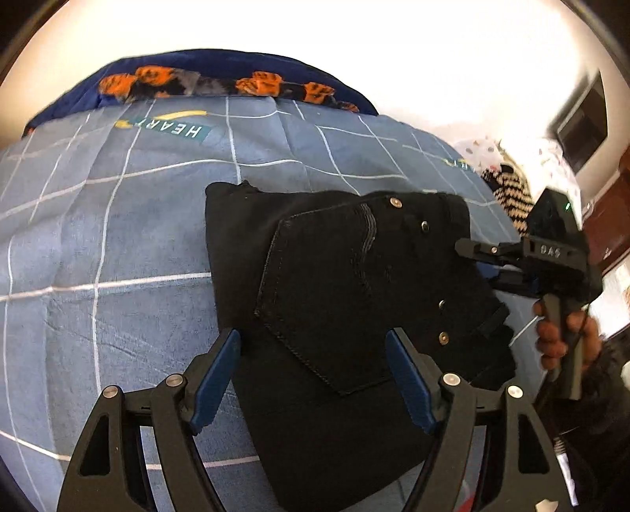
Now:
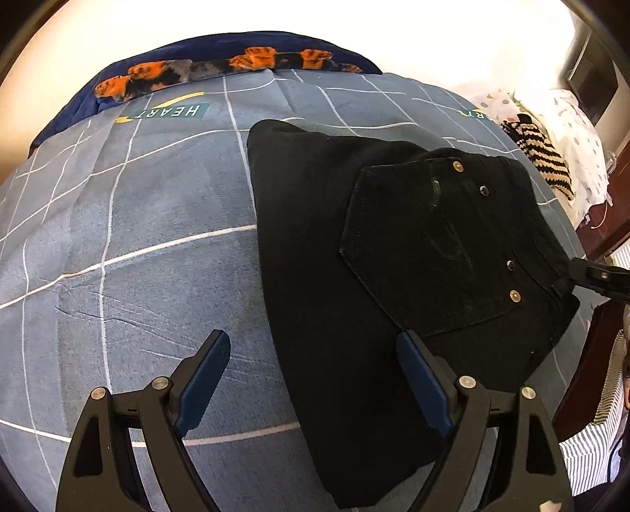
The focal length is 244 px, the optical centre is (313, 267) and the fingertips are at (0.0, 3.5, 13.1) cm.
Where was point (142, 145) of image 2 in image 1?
[140, 160]
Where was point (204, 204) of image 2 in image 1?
[201, 241]
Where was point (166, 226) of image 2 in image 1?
[163, 259]
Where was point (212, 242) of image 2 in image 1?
[208, 282]
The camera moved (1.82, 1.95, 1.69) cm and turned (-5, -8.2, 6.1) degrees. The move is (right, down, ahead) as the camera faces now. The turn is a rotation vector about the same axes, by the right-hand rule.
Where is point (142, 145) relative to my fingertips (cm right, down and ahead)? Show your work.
In image 1: (140, 160)
Lens distortion: too large to triangulate
Depth ≈ 19.1 cm
Right of the camera ≈ -18.5 cm
Down from the camera ≈ -13.2 cm
Offset = (right, down, depth) - fingertips = (-18.5, -13.2, 19.1) - (0.0, 3.5, 13.1) = (-18.5, -16.7, 6.0) cm
Between the fingers? no
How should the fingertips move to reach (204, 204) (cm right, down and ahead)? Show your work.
In image 1: (201, 241)
Lens distortion: small
Without the rotation = (201, 241) rotated by (5, 8.2, -6.1) degrees = (237, 231)
Disparity in x = 237 - 204 = 33 px
Pixels from centre = 237 - 313 = -76 px
Depth = (focal length · move right - pixels from centre · move ahead) / disparity = (244 · 1.82 - (-76) · 1.69) / 33 = (444.08 - (-128.44)) / 33 = 572.52 / 33 = 17.3 cm
Right of the camera ≈ -8.5 cm
Down from the camera ≈ -5.0 cm
Offset = (right, down, depth) - fingertips = (-8.5, -5.0, 17.3) - (0.0, 3.5, 13.1) = (-8.5, -8.5, 4.2) cm
Between the fingers? no
